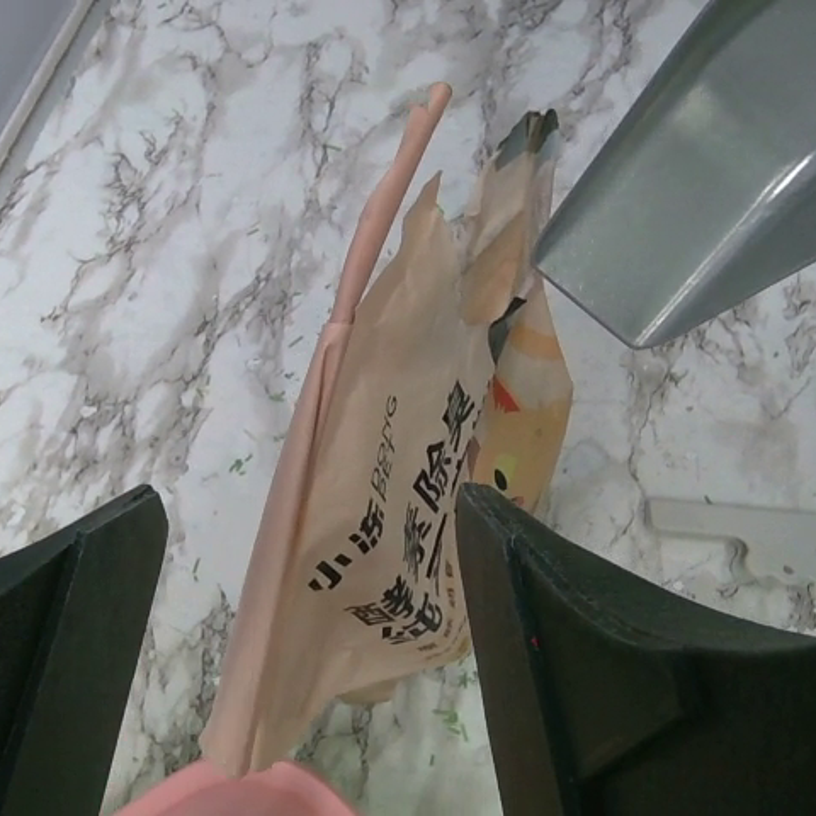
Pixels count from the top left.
How far forward until the jaws are level with the grey scoop seen at (x=718, y=187) in metres? A rough figure will do. Number only.
=> 0.10
In this wrist-cam shot, is the grey scoop seen at (x=718, y=187) on the left or the right side of the fingers?
=> right
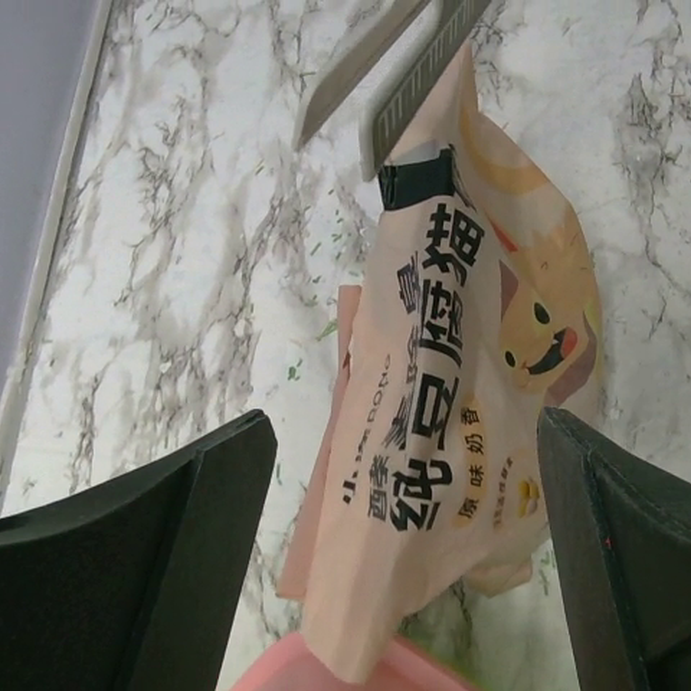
How far forward until the jaws are level with the clip seen at (x=412, y=79) in metres? A rough figure will do. Number only.
=> 0.08
In this wrist-cam shot, is the bag seen at (x=454, y=390) on the left or the right side of the fingers?
=> right
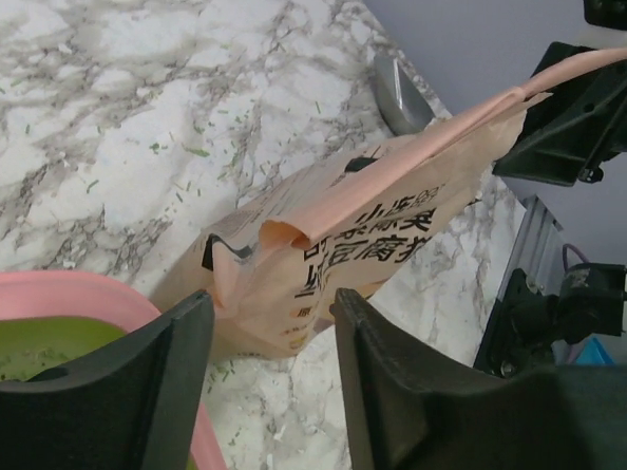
How far forward until the jaws are level with the bag seen at (x=374, y=236) in metres? A rough figure will do. Number only.
=> 0.09
In this wrist-cam shot, is the bag seen at (x=374, y=236) on the left or the right side of the fingers?
=> right
